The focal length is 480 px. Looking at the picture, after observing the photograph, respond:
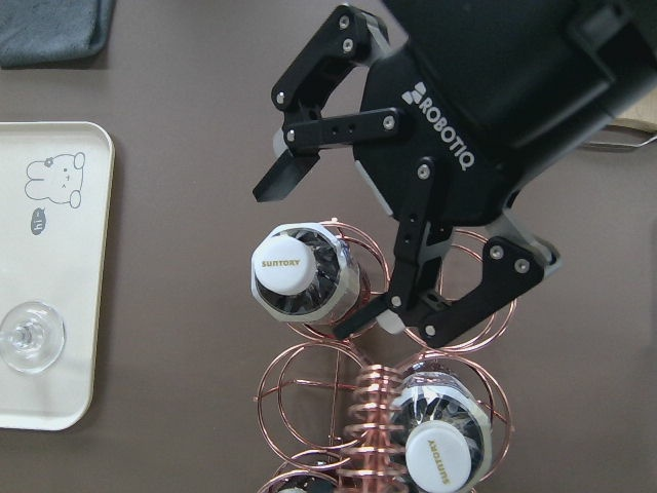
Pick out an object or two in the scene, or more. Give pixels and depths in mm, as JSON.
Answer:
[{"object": "white-capped bottle", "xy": [303, 272], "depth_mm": 275}]

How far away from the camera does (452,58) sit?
15.5cm

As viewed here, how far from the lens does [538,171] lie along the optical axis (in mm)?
170

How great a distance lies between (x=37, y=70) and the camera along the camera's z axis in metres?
0.52

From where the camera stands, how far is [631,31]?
0.13m

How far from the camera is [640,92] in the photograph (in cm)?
14.7

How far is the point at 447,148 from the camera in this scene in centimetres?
17.8

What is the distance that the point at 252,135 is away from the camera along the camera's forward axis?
0.49 metres

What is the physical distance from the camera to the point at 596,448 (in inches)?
16.72

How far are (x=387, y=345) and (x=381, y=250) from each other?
91mm

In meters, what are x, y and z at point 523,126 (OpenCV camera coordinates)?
(0.063, -0.040, 0.155)

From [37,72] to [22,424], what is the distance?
36.9 centimetres

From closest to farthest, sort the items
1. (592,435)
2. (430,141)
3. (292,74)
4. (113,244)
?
(430,141) < (292,74) < (592,435) < (113,244)

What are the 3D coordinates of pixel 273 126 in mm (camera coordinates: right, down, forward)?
(-57, -125, 489)

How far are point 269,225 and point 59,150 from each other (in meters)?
0.24

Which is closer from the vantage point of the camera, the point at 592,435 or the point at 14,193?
the point at 592,435

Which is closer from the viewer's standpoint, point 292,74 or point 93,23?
point 292,74

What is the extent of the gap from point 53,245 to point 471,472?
44.2cm
